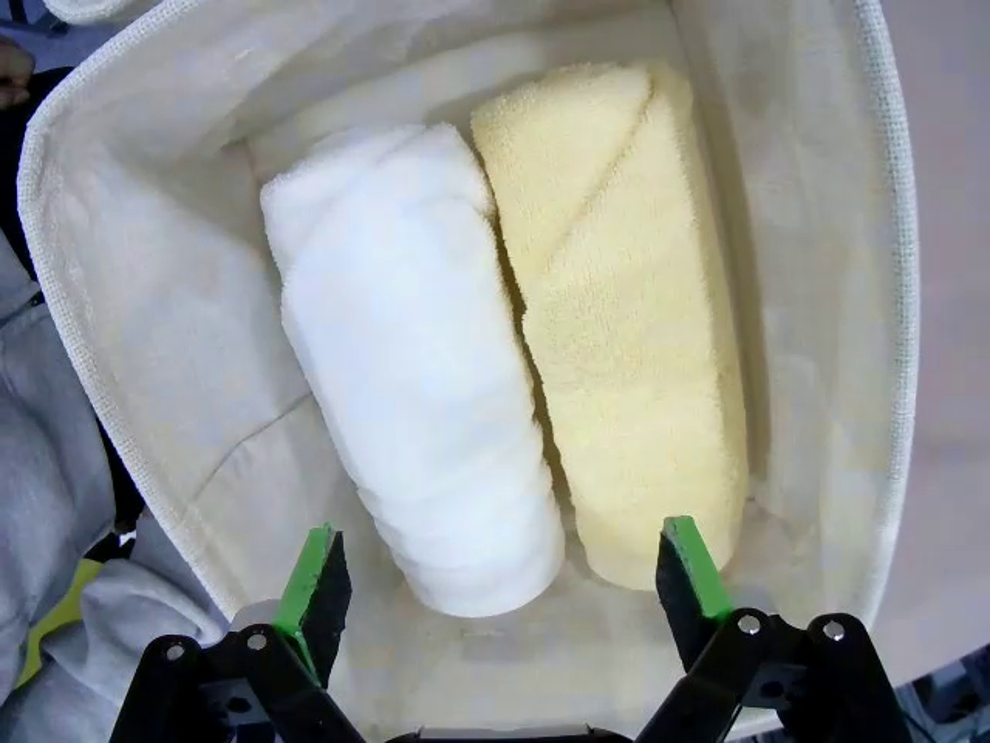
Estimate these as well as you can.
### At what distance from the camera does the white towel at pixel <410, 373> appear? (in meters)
Estimated at 0.201 m.

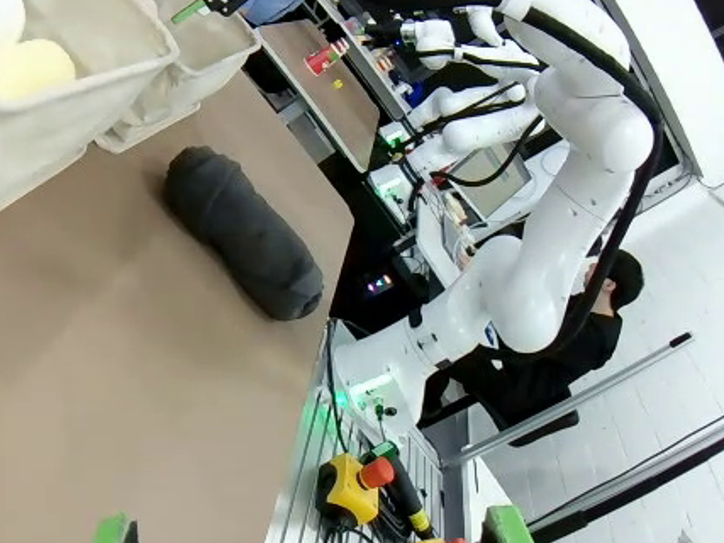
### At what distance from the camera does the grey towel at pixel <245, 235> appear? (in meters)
Estimated at 0.602 m.

